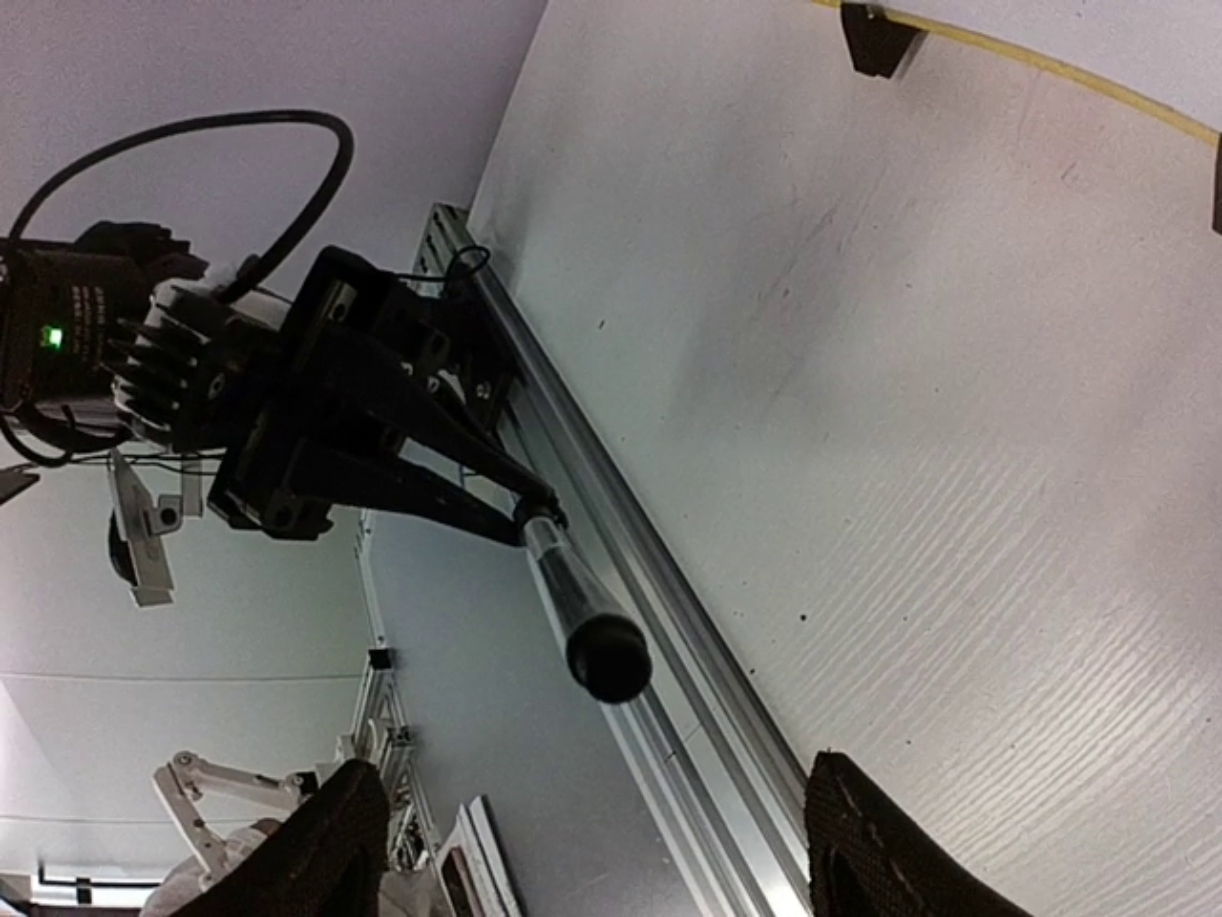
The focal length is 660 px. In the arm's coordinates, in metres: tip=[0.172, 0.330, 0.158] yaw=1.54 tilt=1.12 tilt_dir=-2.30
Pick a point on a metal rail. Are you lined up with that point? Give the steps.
Metal rail: at (631, 574)
Where the gripper would land if lowered vertically: (1022, 655)
Error right in the image ≈ -0.214 m
Error up in the image ≈ 0.030 m
Image right, in the arm's axes = (cos(yaw), sin(yaw)) = (cos(1.54), sin(1.54)) = (0.031, 1.000)
Image up, in the arm's axes = (-sin(yaw), cos(yaw)) = (-1.000, 0.031)
Move = error right × image right + error up × image up = -0.214 × (0.031, 1.000) + 0.030 × (-1.000, 0.031) = (-0.037, -0.213) m
Target = tip + move = (0.172, 0.330) + (-0.037, -0.213) = (0.135, 0.117) m
Length of the move = √((-0.037)² + (-0.213)²) = 0.216 m
Lined up (within 0.02 m)? 0.216 ≥ 0.02, so no
